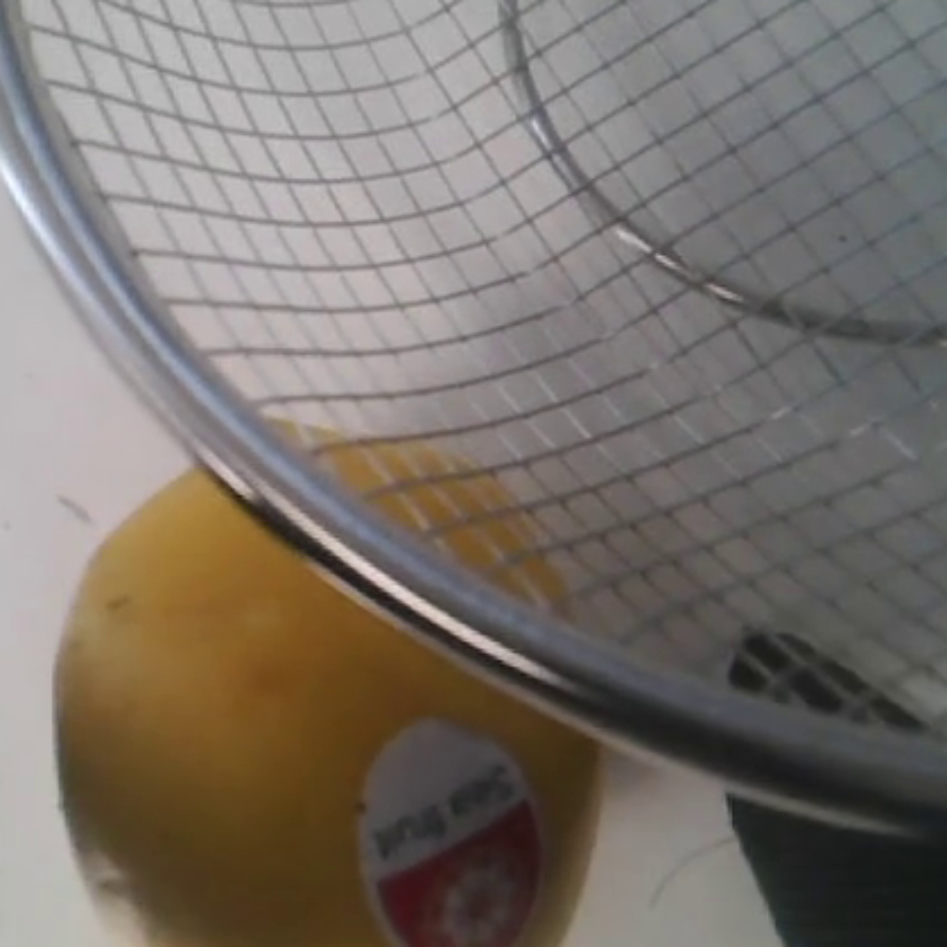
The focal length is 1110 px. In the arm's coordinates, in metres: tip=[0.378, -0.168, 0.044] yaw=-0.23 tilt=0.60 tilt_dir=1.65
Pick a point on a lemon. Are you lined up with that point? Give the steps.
Lemon: pixel (276, 810)
Going straight down, the gripper lands at: (353, 715)
Offset right in the picture ≈ 0.000 m
Offset up in the picture ≈ -0.006 m
Picture right, in the arm's axes = (cos(yaw), sin(yaw)) = (cos(-0.23), sin(-0.23)) = (0.974, -0.228)
Picture up, in the arm's axes = (-sin(yaw), cos(yaw)) = (0.228, 0.974)
Move = offset right * picture right + offset up * picture up = 0.000 * (0.974, -0.228) + (-0.006) * (0.228, 0.974) = (-0.001, -0.006) m
Goal = tip + move = (0.378, -0.168) + (-0.001, -0.006) = (0.377, -0.174) m
Distance to move = sqrt((-0.001)^2 + (-0.006)^2) = 0.006 m
Lined up (within 0.02 m)? 0.006 < 0.02, so yes
